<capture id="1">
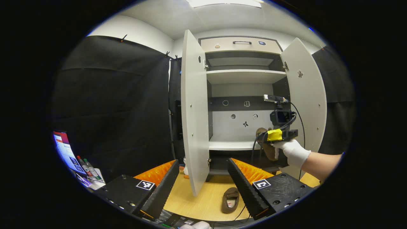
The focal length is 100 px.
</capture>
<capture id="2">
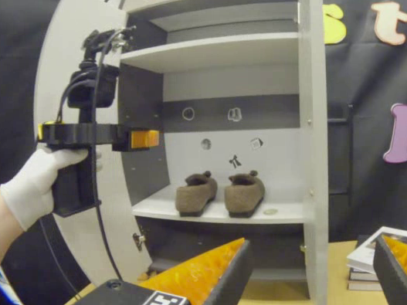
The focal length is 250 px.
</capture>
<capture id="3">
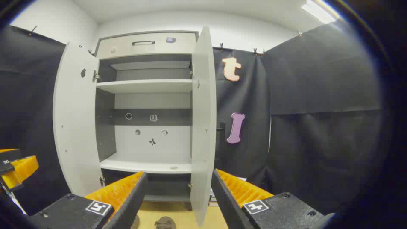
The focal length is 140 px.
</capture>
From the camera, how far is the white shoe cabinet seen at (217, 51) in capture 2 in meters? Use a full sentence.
The white shoe cabinet seen at (217, 51) in capture 2 lies at roughly 0.57 metres from the camera.

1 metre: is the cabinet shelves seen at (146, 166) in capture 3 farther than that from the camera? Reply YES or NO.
NO

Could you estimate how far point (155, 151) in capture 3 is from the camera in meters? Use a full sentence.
Point (155, 151) in capture 3 lies at roughly 0.79 metres from the camera.

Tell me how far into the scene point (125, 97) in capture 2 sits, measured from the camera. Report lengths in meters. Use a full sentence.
From the look of it, point (125, 97) in capture 2 is 0.65 metres from the camera.

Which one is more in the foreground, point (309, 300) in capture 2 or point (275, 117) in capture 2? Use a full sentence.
Depth-wise, of point (309, 300) in capture 2 and point (275, 117) in capture 2, the nearer is point (309, 300) in capture 2.

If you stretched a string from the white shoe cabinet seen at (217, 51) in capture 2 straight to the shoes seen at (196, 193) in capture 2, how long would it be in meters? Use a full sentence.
The straight-line distance between the white shoe cabinet seen at (217, 51) in capture 2 and the shoes seen at (196, 193) in capture 2 is 0.39 metres.

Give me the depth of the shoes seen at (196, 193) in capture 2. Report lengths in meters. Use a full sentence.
Measured from the camera, the shoes seen at (196, 193) in capture 2 is 0.58 metres away.

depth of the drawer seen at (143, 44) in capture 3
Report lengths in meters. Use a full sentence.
The z-distance from the camera to the drawer seen at (143, 44) in capture 3 is 0.51 metres.

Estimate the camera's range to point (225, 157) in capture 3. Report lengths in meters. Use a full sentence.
The distance from the camera to point (225, 157) in capture 3 is 1.15 metres.

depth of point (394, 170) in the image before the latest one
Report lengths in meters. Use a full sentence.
Relative to the camera, point (394, 170) in the image before the latest one sits at a depth of 0.81 metres.

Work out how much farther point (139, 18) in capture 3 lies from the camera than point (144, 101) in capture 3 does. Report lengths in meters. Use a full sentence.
Relative to the camera, point (139, 18) in capture 3 is deeper than point (144, 101) in capture 3 by 0.45 metres.

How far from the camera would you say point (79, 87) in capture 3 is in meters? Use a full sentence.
From where the picture was taken, point (79, 87) in capture 3 is about 0.34 metres away.

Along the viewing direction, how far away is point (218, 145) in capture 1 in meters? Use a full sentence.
The distance from the camera to point (218, 145) in capture 1 is 0.54 metres.

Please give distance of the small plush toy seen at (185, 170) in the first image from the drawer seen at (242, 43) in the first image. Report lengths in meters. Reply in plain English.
Straight-line distance, the small plush toy seen at (185, 170) in the first image to the drawer seen at (242, 43) in the first image: 0.99 metres.

